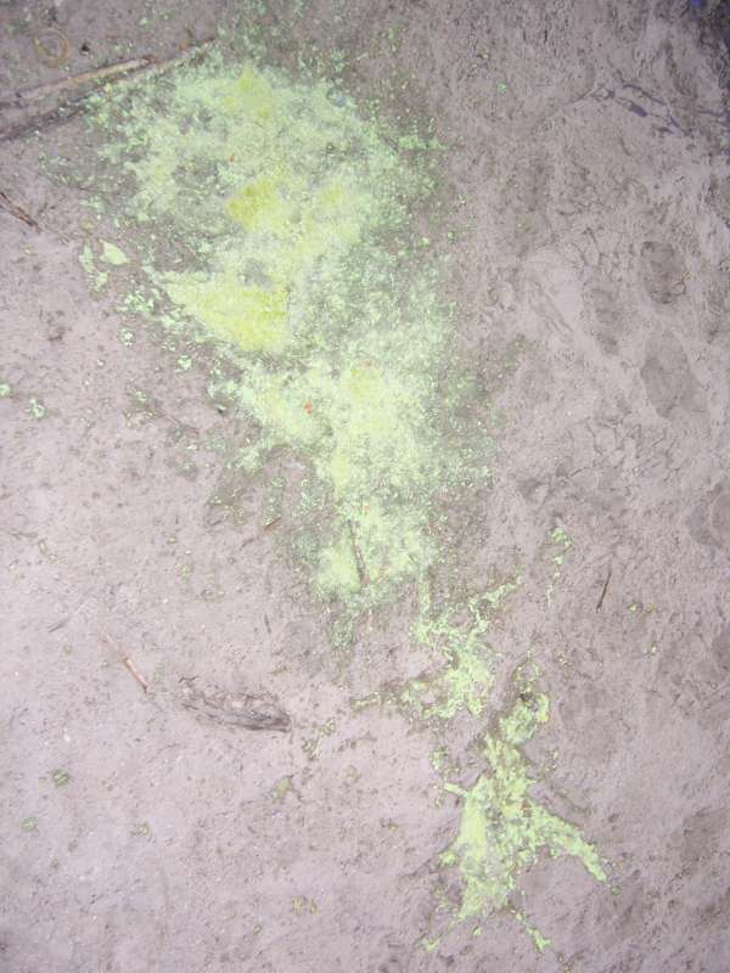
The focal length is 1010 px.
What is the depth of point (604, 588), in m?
1.206
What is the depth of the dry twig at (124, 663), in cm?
117.5
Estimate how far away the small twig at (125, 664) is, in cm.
117.5
